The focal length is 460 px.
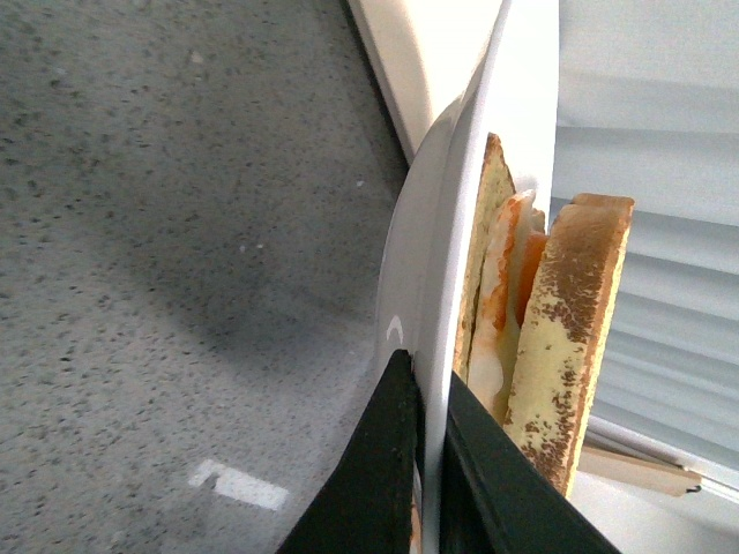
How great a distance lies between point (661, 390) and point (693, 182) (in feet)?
1.969

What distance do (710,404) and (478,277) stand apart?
103.3 centimetres

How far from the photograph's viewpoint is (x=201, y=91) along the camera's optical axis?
16.6cm

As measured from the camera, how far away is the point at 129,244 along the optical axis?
15.5 cm

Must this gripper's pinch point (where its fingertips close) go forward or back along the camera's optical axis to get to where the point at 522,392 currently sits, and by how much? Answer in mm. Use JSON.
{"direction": "forward", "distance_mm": 19}

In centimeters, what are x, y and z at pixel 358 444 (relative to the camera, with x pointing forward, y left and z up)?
(7.0, 0.2, -2.4)

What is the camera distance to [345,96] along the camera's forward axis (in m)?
0.238

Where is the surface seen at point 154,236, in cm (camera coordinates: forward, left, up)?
(16.2, 7.6, 1.7)

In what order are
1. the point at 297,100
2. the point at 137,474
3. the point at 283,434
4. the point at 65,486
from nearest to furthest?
the point at 65,486 → the point at 137,474 → the point at 297,100 → the point at 283,434

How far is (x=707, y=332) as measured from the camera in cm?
72.4

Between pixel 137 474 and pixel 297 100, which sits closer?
pixel 137 474

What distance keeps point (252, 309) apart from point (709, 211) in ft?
1.790

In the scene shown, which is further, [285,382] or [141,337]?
[285,382]

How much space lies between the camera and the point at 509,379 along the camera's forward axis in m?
0.122

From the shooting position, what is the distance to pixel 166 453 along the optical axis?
189mm

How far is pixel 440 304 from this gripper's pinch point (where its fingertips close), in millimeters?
32

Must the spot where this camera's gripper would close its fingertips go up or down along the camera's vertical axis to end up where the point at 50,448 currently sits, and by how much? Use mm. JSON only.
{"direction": "down", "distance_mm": 35}

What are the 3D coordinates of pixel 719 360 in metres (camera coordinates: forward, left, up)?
(0.770, -0.592, -0.130)

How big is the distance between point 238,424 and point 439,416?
0.563 feet

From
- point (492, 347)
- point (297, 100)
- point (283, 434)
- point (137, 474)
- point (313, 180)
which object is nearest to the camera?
point (492, 347)

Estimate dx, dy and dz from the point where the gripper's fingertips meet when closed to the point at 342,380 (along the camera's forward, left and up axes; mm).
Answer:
(201, 28, -45)

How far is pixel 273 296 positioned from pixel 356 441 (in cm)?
16.3

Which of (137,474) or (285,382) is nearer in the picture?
(137,474)

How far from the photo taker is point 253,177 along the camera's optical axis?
0.647ft

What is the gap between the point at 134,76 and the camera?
0.145m

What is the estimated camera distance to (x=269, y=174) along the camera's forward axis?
0.674ft

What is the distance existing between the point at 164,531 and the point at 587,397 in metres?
0.182
